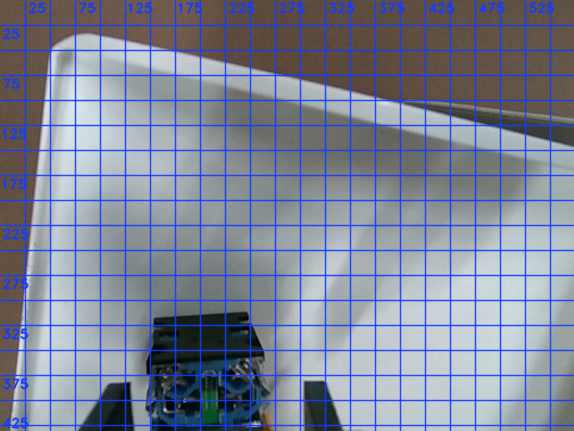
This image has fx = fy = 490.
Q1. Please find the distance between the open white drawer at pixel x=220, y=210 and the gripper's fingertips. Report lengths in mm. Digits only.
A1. 65

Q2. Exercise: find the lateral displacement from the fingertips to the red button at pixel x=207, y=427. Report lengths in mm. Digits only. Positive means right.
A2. -2

